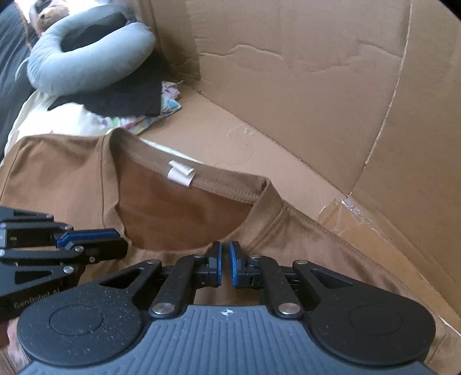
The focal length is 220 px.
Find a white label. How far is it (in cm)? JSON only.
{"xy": [181, 173], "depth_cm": 20.0}
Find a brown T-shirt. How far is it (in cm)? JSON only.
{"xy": [58, 173], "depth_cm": 20.8}
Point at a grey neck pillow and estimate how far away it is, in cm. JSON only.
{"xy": [86, 72], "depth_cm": 24.1}
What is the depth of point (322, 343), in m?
0.040
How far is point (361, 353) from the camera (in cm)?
3.3
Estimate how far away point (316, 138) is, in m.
0.213
